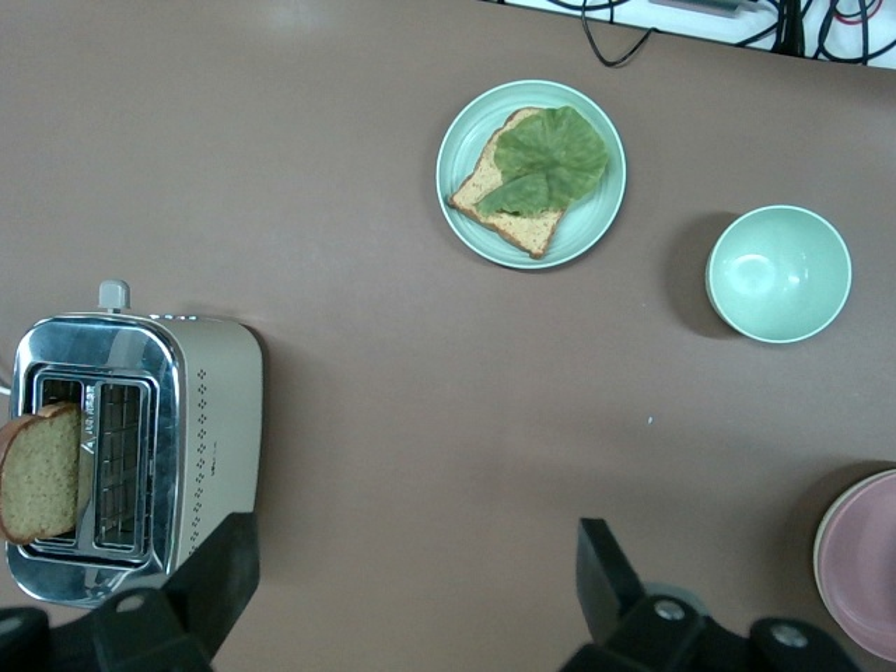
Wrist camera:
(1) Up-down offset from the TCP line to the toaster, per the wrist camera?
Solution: Up: 0.1 cm
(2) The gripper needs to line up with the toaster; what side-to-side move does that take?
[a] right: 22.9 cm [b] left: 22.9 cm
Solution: b
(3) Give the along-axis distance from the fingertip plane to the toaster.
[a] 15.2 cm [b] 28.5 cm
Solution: b
